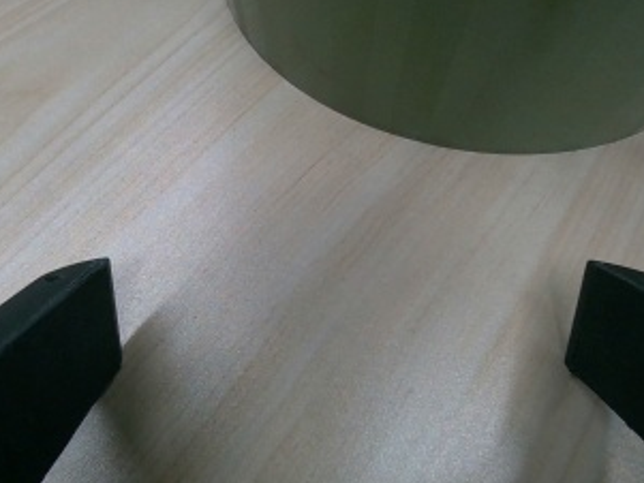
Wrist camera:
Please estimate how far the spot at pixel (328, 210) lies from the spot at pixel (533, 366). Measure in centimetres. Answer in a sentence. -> Taking depth into account, the spot at pixel (328, 210) and the spot at pixel (533, 366) are 5.7 cm apart.
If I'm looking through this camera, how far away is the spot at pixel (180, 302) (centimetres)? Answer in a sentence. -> From the lens, the spot at pixel (180, 302) is about 10.1 cm away.
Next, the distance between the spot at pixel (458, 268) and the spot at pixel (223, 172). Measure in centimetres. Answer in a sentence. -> The spot at pixel (458, 268) and the spot at pixel (223, 172) are 6.2 cm apart.
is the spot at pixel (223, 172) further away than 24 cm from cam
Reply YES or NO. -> NO
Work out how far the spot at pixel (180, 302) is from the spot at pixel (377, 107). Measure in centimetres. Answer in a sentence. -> As the crow flies, the spot at pixel (180, 302) to the spot at pixel (377, 107) is 6.8 cm.
